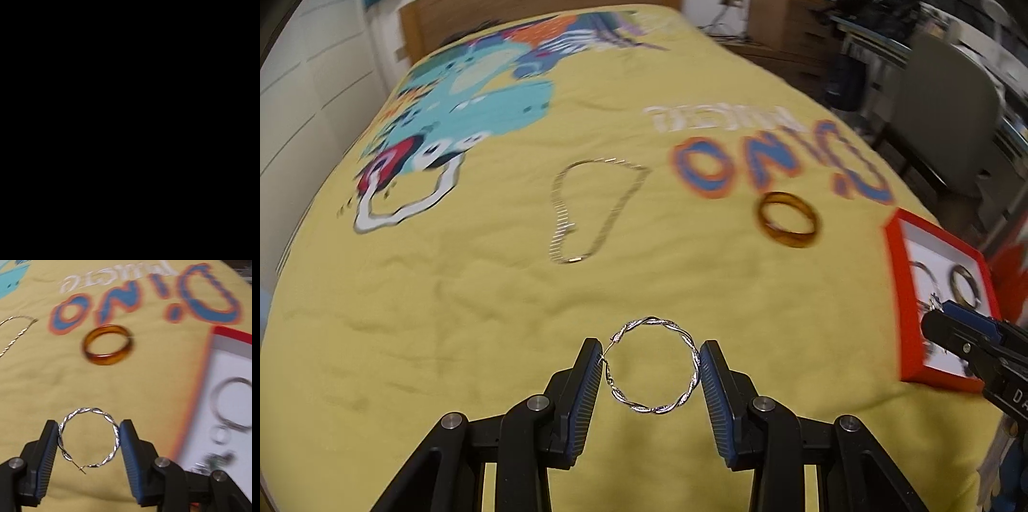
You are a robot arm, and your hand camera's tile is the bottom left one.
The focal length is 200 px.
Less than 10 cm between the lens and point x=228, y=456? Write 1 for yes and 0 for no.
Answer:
0
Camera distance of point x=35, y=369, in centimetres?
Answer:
roughly 27.1 cm
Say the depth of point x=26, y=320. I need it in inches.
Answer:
roughly 13.7 in
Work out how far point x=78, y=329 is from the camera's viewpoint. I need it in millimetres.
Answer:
roughly 310 mm
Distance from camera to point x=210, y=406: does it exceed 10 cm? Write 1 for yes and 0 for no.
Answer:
1
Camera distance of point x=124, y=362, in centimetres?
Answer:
roughly 26.4 cm
